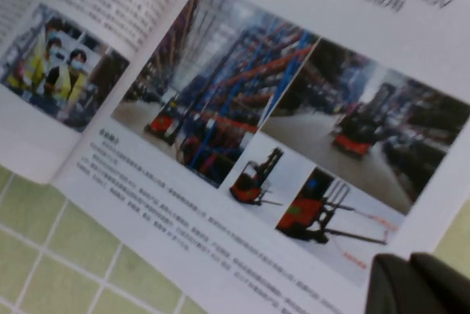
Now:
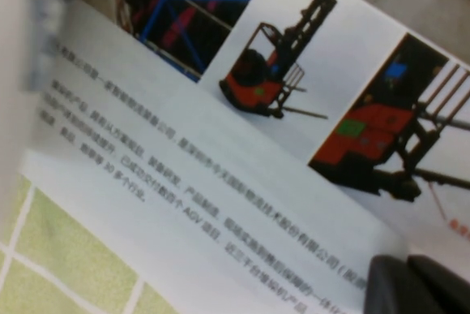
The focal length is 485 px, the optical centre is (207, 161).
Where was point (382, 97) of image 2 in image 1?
[307, 195]
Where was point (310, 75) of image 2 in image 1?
[273, 185]
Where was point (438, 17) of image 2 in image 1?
[329, 159]
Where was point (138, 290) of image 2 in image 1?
[183, 305]
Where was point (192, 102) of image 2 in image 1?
[215, 199]
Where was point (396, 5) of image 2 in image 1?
[310, 154]
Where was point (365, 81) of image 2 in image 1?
[299, 188]
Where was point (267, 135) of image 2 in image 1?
[254, 215]
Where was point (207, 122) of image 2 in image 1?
[223, 209]
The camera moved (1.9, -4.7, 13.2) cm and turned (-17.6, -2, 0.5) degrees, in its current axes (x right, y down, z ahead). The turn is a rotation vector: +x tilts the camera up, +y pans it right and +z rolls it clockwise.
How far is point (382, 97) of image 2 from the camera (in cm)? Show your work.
Match in image 1: (307, 195)
Lens distortion: small
Without the rotation = (307, 195) rotated by (17.6, 2, -0.5) degrees = (327, 42)
Disparity in x = 327 - 382 = -55 px
Pixels from centre = 327 - 207 = 120 px
Depth = (focal length · move right - pixels from centre · move ahead) / disparity = (485 · 1.9 - 120 · 13.2) / (-55) = (921.5 - 1584) / (-55) = -662.5 / (-55) = 12.0 cm
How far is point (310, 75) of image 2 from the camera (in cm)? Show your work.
Match in image 1: (273, 185)
Lens distortion: small
Without the rotation = (273, 185) rotated by (17.6, 2, -0.5) degrees = (292, 32)
Disparity in y = 32 - 75 = -43 px
Pixels from centre = 32 - 161 = -129 px
Depth = (focal length · move down - pixels from centre · move ahead) / disparity = (485 · (-4.7) - (-129) · 13.2) / (-43) = (-2279.5 - (-1702.8)) / (-43) = -576.7 / (-43) = 13.4 cm
